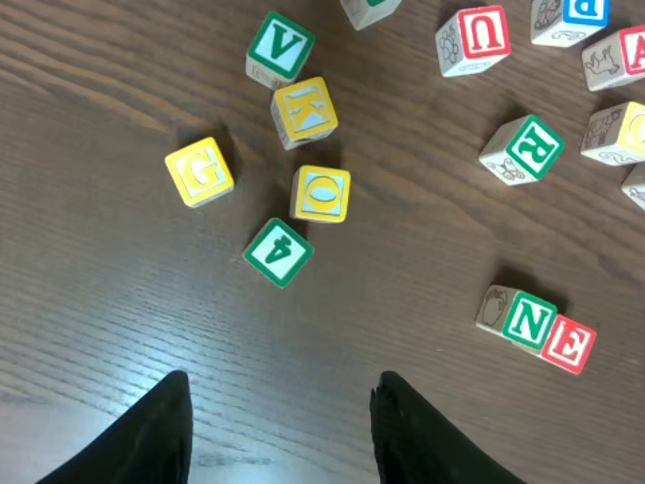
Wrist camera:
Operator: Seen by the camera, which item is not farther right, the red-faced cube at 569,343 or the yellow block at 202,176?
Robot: the yellow block
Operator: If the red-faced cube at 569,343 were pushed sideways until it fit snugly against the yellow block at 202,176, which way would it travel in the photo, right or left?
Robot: left
